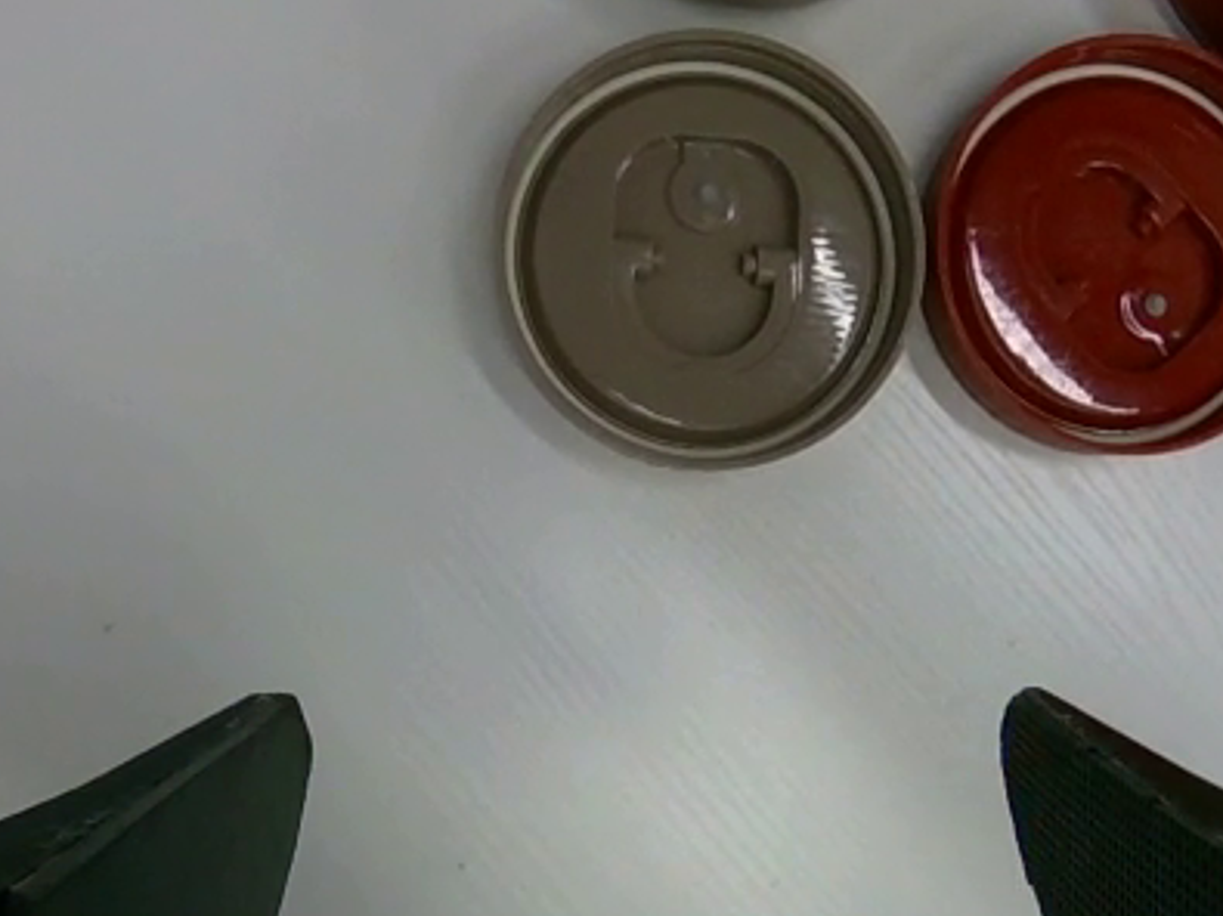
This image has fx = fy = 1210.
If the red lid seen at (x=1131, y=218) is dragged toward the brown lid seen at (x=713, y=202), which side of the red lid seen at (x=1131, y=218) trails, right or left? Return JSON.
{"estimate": "right"}

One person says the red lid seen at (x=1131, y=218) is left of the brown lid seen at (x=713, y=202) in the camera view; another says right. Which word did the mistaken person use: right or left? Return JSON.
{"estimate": "left"}

